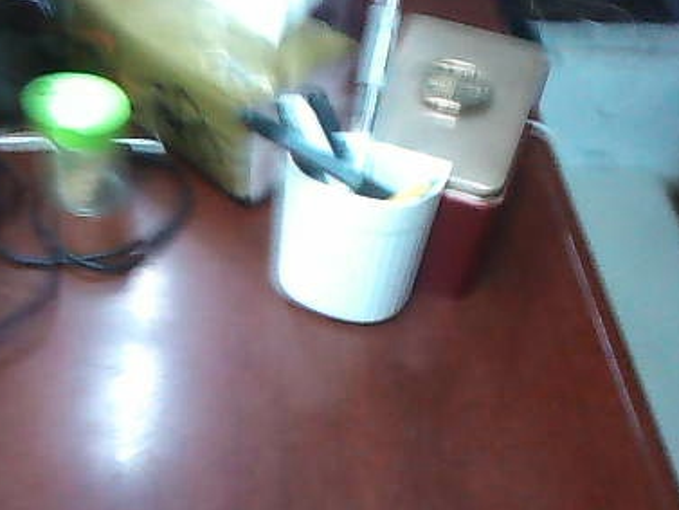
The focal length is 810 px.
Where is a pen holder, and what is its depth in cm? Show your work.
Location: (344, 247)
Edges: (325, 313), (374, 144)
Span in pixels = √((374 - 325)² + (313 - 144)²) = 176 px
True span ≈ 10.3 cm
Depth = focal length × true span / span in pixels = 810 × 10.3 / 176 = 47.4 cm
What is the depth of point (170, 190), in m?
0.55
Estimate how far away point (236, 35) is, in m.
0.51
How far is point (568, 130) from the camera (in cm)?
165.7
